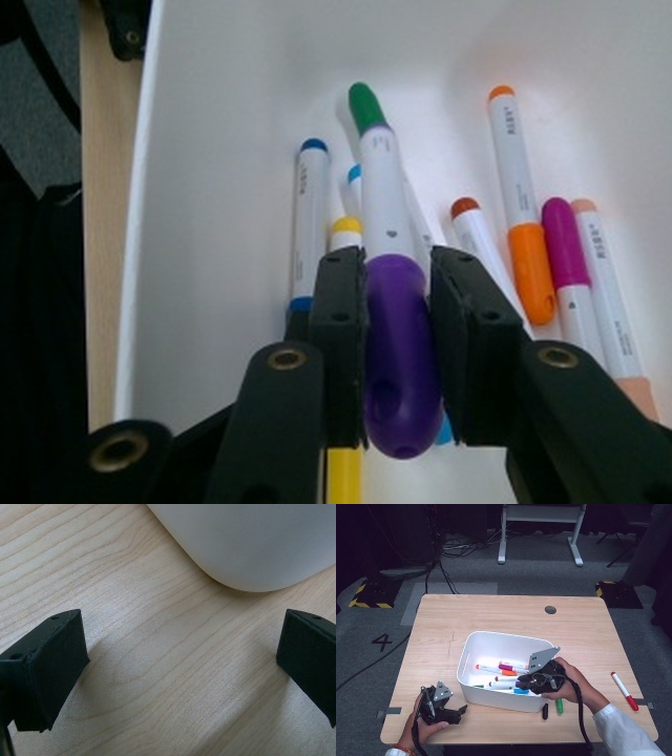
| range to pixel (x=622, y=329) (metres) | 0.19 |
| the bin at pixel (x=670, y=135) distance to camera (metres) | 0.19 |
| the blue-ended white marker at pixel (x=310, y=221) z distance from camera (metres) | 0.21 |
| further back: pixel (x=45, y=257) or pixel (x=420, y=200) | pixel (x=45, y=257) |
